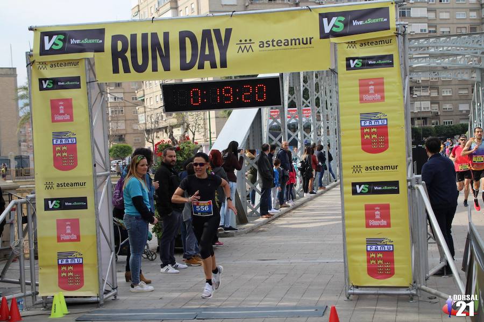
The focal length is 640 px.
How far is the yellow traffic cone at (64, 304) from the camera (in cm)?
774.6
